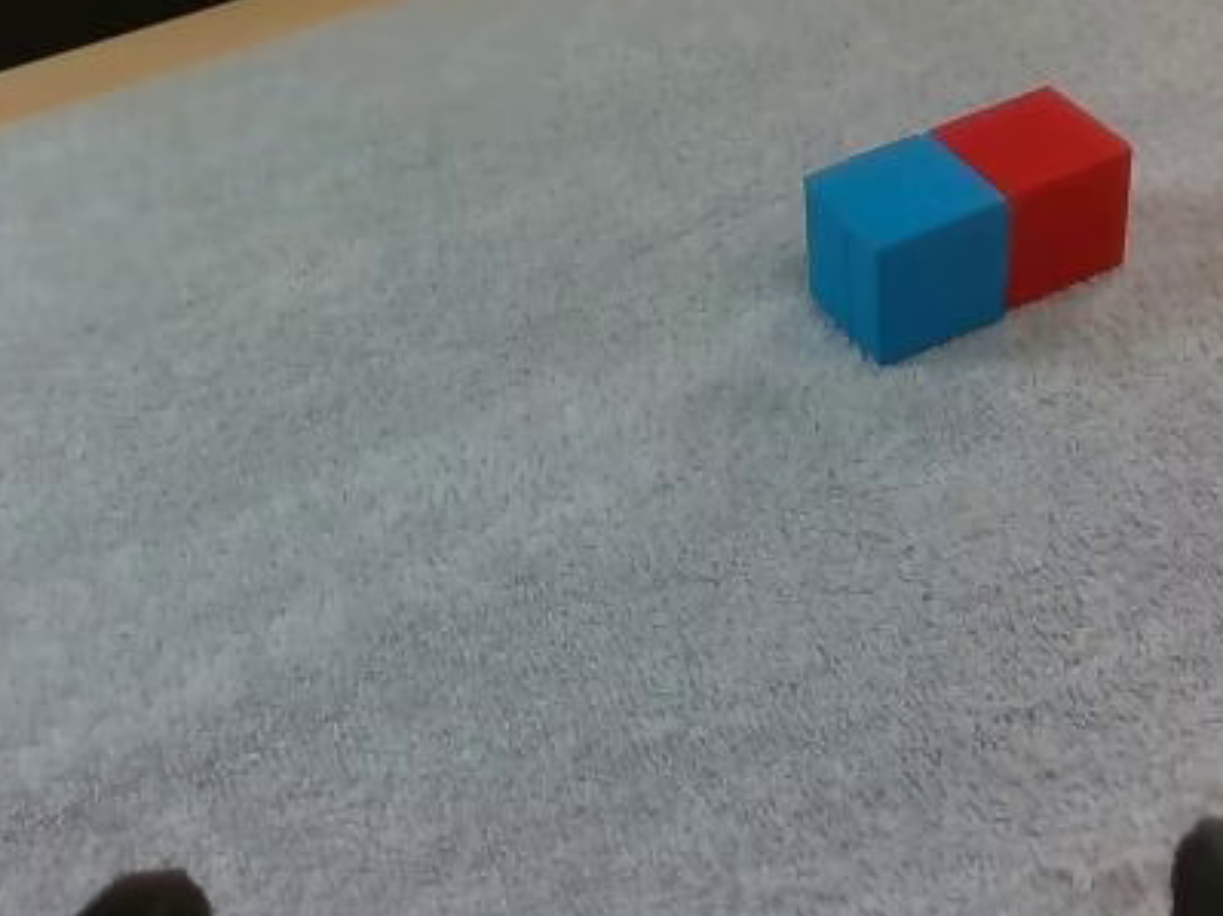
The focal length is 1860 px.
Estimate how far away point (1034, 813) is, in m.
0.369
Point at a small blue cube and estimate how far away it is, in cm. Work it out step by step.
Position in the image: (905, 225)
Edges: (811, 283), (1006, 210)
Apparent size = √((1006 − 811)² + (283 − 210)²) = 208 px
Actual size ≈ 5.5 cm
Depth = focal length × actual size ÷ apparent size = 1860 × 5.5 ÷ 208 = 49.2 cm
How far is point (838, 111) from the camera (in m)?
0.573
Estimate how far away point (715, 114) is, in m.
0.581
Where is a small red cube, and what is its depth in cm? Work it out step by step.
Position in the image: (1062, 170)
Edges: (1015, 99), (1089, 277)
Apparent size = √((1089 − 1015)² + (277 − 99)²) = 193 px
Actual size ≈ 5.1 cm
Depth = focal length × actual size ÷ apparent size = 1860 × 5.1 ÷ 193 = 49.2 cm
